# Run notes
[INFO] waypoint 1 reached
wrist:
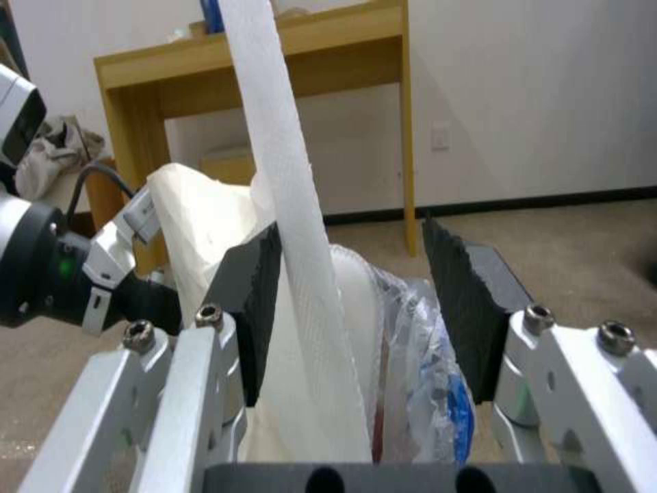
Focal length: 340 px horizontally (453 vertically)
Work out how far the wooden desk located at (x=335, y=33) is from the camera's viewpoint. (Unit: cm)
129 cm
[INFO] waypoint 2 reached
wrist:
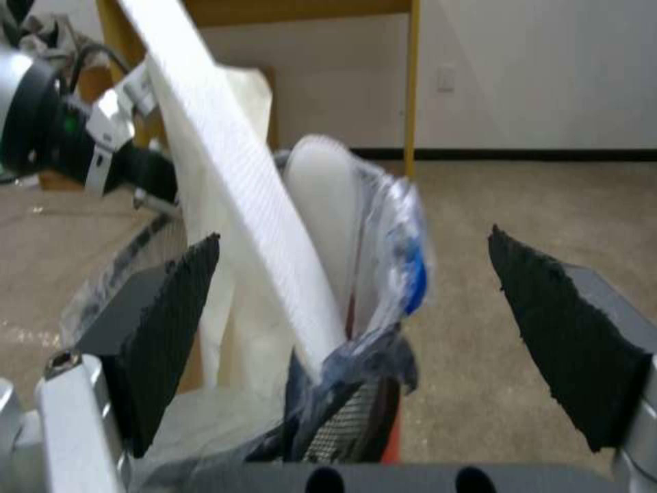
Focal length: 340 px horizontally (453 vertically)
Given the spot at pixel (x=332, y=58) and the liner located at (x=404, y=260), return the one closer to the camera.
the liner located at (x=404, y=260)
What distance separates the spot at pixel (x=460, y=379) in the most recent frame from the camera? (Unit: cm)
68 cm
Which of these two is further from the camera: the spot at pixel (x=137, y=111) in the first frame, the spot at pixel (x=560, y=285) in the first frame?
the spot at pixel (x=137, y=111) in the first frame
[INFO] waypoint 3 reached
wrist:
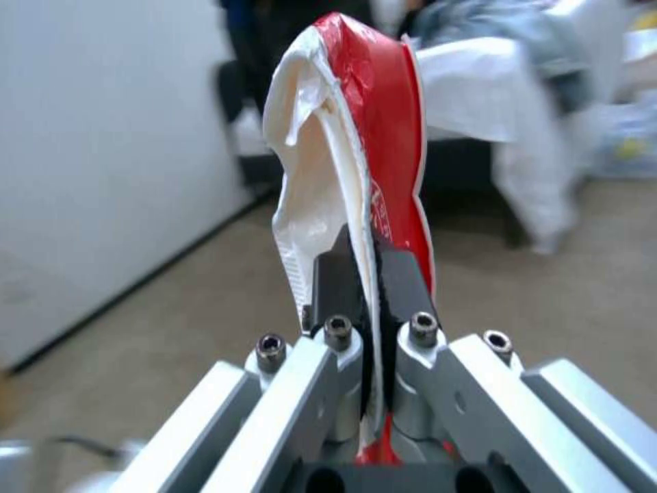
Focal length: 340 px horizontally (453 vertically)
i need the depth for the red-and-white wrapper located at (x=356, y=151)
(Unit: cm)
11 cm
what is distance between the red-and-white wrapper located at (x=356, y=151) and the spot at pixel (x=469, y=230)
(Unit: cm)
148 cm
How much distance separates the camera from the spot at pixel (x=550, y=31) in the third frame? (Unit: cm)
105 cm
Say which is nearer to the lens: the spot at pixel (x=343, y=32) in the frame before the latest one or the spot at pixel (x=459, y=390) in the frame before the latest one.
the spot at pixel (x=459, y=390) in the frame before the latest one
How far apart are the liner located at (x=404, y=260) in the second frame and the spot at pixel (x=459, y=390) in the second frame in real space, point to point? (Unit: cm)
53 cm
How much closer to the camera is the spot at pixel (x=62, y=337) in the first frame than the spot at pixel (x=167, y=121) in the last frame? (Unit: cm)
90 cm
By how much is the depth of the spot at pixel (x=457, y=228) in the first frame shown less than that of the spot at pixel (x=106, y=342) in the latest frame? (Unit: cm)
26 cm
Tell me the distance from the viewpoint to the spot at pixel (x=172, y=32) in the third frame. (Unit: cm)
217 cm
